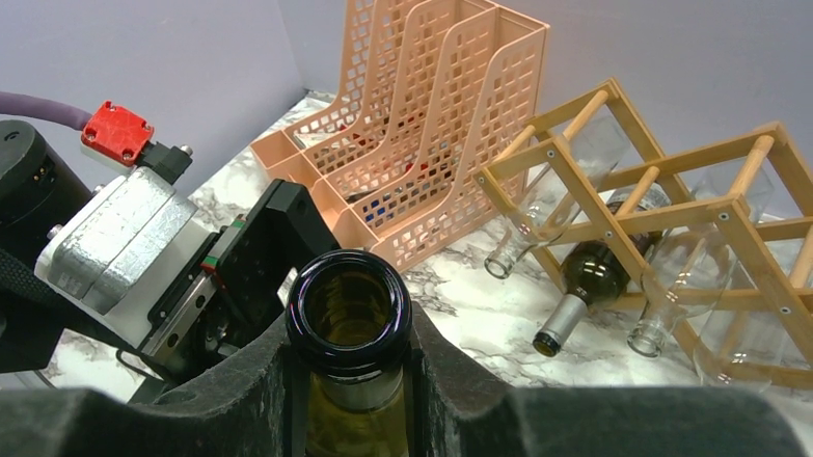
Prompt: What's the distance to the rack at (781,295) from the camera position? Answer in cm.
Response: 37.1 cm

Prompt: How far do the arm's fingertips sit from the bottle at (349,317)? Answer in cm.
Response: 2.7 cm

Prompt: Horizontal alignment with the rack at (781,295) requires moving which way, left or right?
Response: Right

